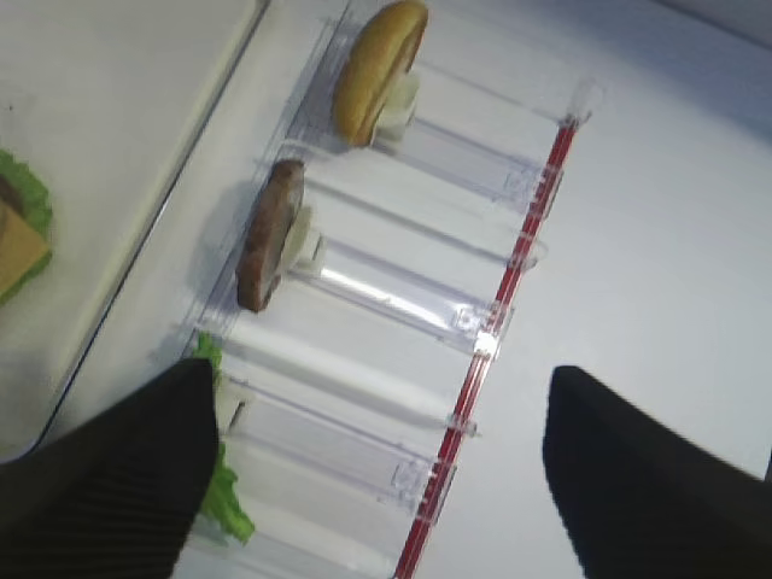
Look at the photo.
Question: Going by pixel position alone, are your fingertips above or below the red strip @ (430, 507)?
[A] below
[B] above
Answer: B

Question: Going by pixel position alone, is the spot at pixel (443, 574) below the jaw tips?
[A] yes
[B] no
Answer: A

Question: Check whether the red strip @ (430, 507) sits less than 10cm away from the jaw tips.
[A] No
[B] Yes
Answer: A

